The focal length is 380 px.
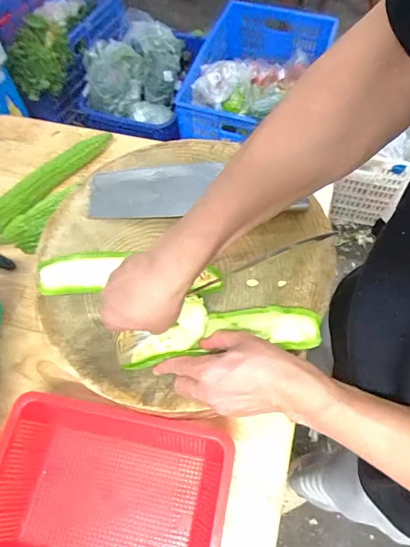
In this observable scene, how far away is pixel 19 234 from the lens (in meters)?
0.716

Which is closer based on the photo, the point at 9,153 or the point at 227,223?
the point at 227,223

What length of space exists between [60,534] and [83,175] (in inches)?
25.20

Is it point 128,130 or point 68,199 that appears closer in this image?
point 68,199

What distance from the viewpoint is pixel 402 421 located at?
11.81 inches

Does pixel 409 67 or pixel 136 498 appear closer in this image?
pixel 409 67

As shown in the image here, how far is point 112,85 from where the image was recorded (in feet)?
5.224

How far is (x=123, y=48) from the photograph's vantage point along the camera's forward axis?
175.2 cm

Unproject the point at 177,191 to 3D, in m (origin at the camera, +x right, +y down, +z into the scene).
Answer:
(-0.041, -0.121, 0.566)

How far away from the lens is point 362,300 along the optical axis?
1.155 feet

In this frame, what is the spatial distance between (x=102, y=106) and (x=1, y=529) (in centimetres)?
151.5

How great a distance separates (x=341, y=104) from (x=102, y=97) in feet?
5.078

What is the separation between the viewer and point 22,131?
869 mm

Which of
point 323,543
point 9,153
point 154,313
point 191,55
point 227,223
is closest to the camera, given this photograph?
point 227,223

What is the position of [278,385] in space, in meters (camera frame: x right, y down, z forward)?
(0.070, 0.108, 0.359)

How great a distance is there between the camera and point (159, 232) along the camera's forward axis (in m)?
0.552

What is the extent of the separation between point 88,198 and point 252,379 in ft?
1.239

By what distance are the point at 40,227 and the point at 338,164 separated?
0.564 metres

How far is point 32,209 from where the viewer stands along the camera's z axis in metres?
0.721

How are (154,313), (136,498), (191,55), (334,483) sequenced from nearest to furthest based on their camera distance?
(154,313) → (136,498) → (334,483) → (191,55)

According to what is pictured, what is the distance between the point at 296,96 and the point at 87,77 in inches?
64.77

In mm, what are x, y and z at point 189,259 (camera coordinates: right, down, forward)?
(-13, -12, 319)

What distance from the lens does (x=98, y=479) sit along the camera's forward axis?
1.754 feet
